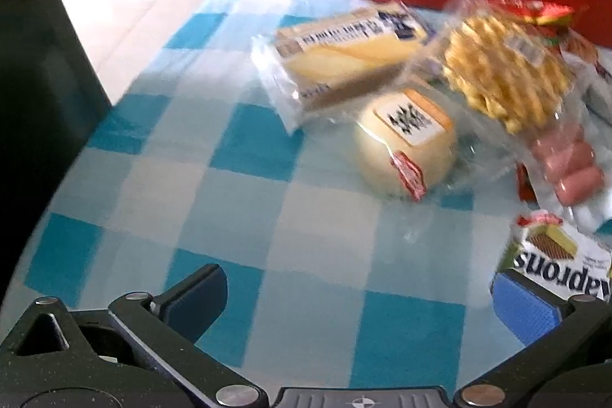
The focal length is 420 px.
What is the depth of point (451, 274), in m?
0.21
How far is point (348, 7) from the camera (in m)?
0.34
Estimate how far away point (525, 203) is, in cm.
23.5
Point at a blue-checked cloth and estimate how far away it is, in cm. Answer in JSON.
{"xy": [186, 224], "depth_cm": 21.9}
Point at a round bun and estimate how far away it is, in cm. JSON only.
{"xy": [403, 145], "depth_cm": 21.1}
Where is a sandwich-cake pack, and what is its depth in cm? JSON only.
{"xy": [342, 56], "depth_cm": 27.6}
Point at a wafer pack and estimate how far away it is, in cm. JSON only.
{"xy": [565, 268], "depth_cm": 20.3}
